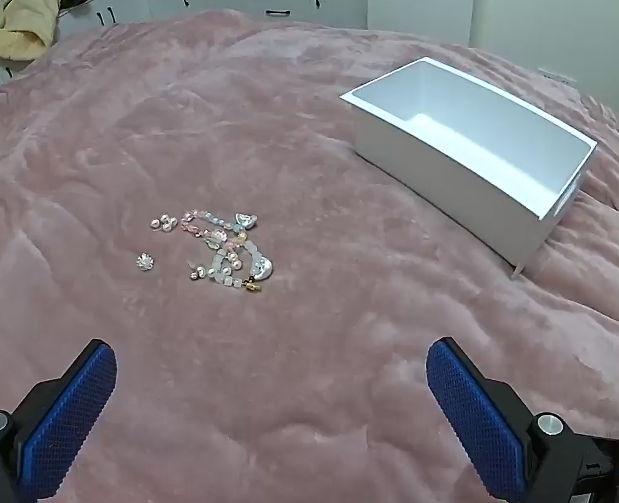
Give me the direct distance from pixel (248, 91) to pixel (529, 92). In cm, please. Roughly 52.6 centimetres in a straight line.
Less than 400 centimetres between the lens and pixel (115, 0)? Yes
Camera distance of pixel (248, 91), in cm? It's roughly 63.1 centimetres from the lens.
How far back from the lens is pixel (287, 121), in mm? Somewhere near 573 millimetres.
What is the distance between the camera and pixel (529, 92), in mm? 590 millimetres or so.
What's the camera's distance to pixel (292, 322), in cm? I'd estimate 36.9 centimetres.
